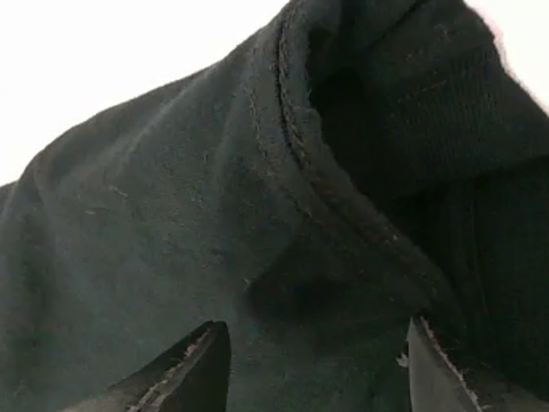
- Quick one: depth of pixel (66, 179)?
- Approx. 0.155 m
- Quick one: depth of pixel (34, 130)?
- Approx. 0.183 m
- Quick one: depth of pixel (264, 395)?
- Approx. 0.172 m
- Quick one: depth of pixel (318, 342)?
- Approx. 0.155 m
